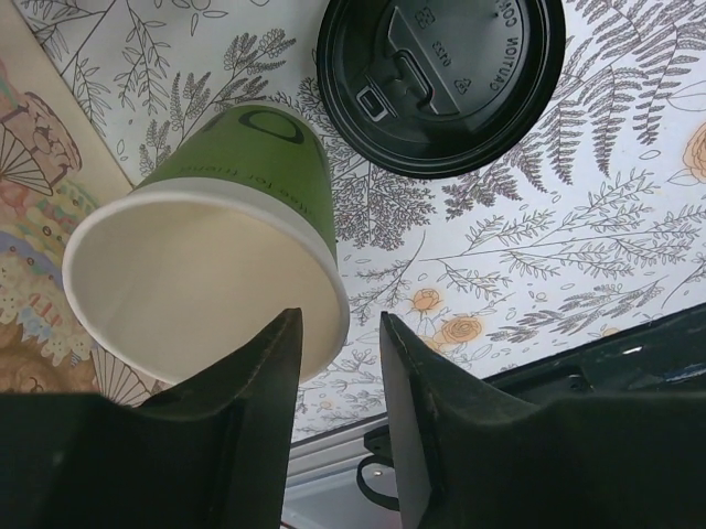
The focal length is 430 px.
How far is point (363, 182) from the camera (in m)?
0.228
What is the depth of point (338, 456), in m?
0.427
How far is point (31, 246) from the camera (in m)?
0.169
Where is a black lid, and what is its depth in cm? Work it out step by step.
Location: (435, 85)
Edges: (320, 89), (553, 89)
Size in the image = 553 - 320 = 233 px
Actual size ≈ 9.3 cm
Distance = focal length · actual size / size in the image = 430 · 9.3 / 233 = 17.2 cm
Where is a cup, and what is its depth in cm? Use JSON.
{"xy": [182, 267], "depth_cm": 16.7}
